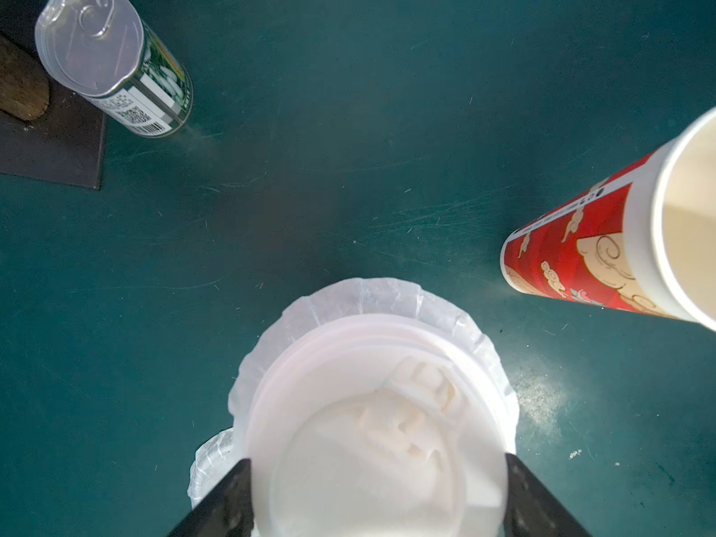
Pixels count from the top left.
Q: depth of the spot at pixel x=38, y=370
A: Roughly 29.7 centimeters from the viewpoint.
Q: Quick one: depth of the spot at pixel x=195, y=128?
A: I'd estimate 29.2 centimeters.
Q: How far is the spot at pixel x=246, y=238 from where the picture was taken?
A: Approximately 28.8 centimeters.
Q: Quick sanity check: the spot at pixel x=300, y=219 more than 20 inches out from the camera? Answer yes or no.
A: no
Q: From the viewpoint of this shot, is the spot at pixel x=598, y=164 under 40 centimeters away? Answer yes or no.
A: yes
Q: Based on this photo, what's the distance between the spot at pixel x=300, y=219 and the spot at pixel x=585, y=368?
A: Roughly 30.1 centimeters.
